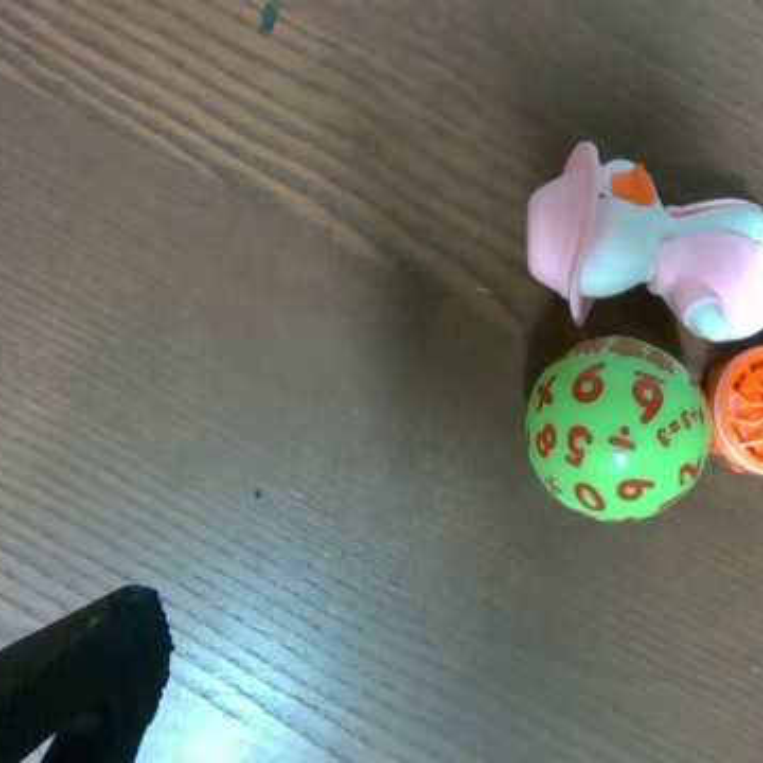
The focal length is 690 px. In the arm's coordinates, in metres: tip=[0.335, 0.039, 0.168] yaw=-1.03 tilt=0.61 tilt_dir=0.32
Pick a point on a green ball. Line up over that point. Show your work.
Green ball: pixel (619, 424)
Where the gripper would land: (409, 528)
Error right in the image ≈ 0.063 m
Error up in the image ≈ 0.037 m
Image right, in the arm's axes = (cos(yaw), sin(yaw)) = (cos(-1.03), sin(-1.03)) = (0.515, -0.857)
Image up, in the arm's axes = (-sin(yaw), cos(yaw)) = (0.857, 0.515)
Move = error right × image right + error up × image up = 0.063 × (0.515, -0.857) + 0.037 × (0.857, 0.515) = (0.064, -0.035) m
Goal = tip + move = (0.335, 0.039) + (0.064, -0.035) = (0.399, 0.004) m
Distance to move = √(0.064² + (-0.035)²) = 0.073 m
Lined up before the move (within 0.02 m)? 0.073 ≥ 0.02, so no
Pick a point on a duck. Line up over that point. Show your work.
Duck: pixel (711, 253)
Where the gripper would land: (409, 528)
Error right in the image ≈ 0.105 m
Error up in the image ≈ 0.101 m
Image right, in the arm's axes = (cos(yaw), sin(yaw)) = (cos(-1.03), sin(-1.03)) = (0.515, -0.857)
Image up, in the arm's axes = (-sin(yaw), cos(yaw)) = (0.857, 0.515)
Move = error right × image right + error up × image up = 0.105 × (0.515, -0.857) + 0.101 × (0.857, 0.515) = (0.141, -0.038) m
Goal = tip + move = (0.335, 0.039) + (0.141, -0.038) = (0.476, 0.001) m
Distance to move = √(0.141² + (-0.038)²) = 0.146 m
Lined up before the move (within 0.02 m)? 0.146 ≥ 0.02, so no
